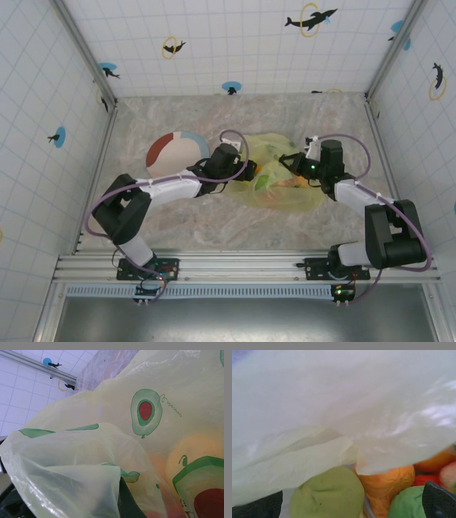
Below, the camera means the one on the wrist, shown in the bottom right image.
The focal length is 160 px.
Question: Are my fingertips within 14 cm of the fruits at [385, 484]? (yes/no)
Answer: Yes

